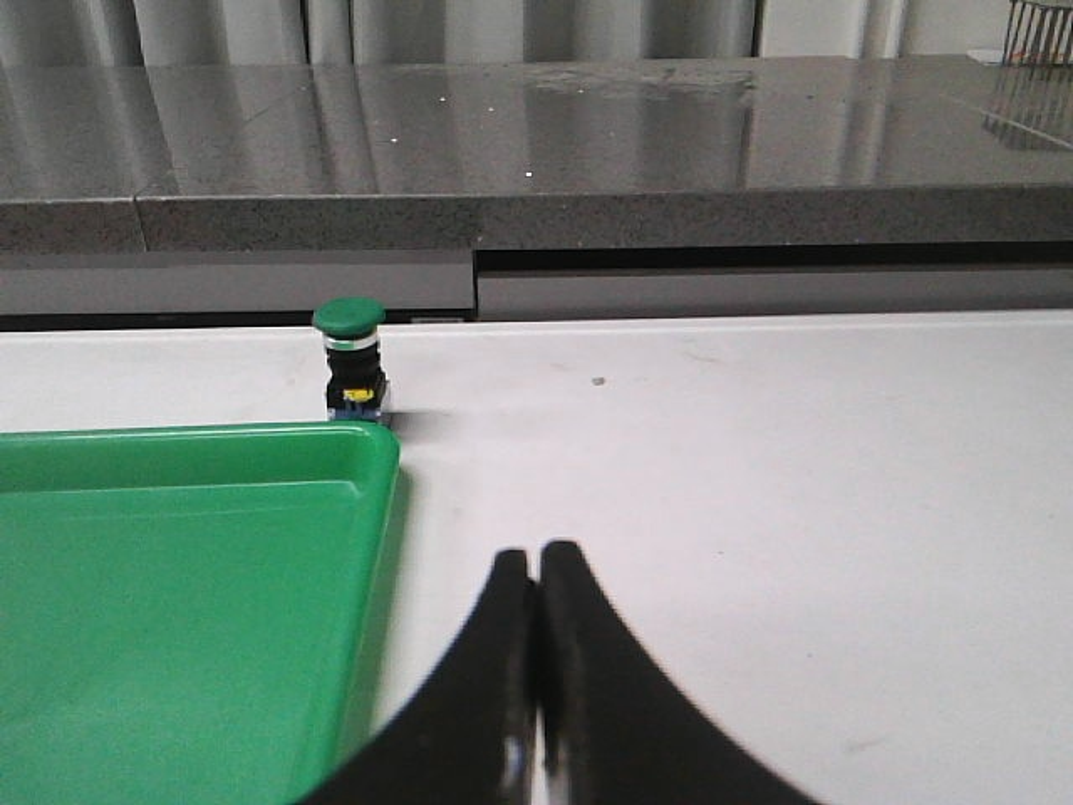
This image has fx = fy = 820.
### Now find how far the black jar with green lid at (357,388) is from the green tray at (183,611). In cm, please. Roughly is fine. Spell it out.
Fourteen centimetres

